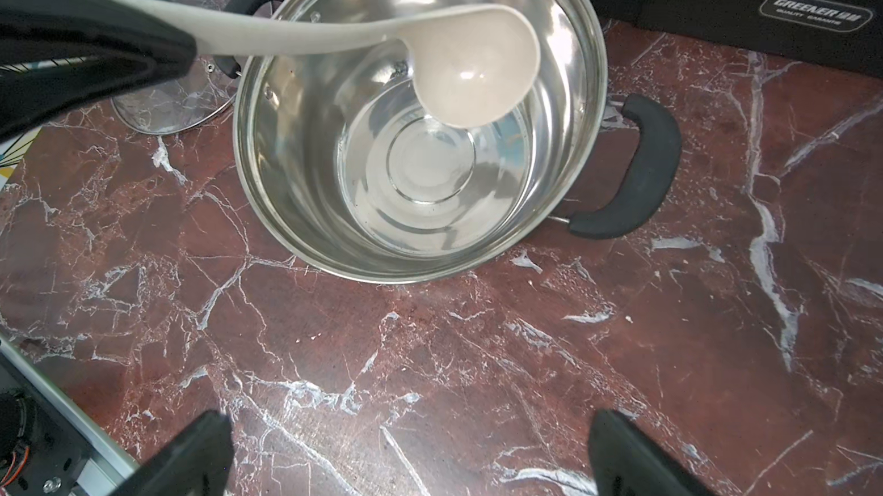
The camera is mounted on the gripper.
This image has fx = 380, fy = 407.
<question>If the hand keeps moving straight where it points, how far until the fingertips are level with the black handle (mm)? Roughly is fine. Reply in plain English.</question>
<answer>The remaining forward travel before the fingers are even with the black handle is 131 mm.</answer>
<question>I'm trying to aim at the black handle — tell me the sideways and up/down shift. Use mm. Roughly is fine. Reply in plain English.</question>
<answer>For a straight-on approach to the black handle, shift the end effector 123 mm to the right and 14 mm up.</answer>
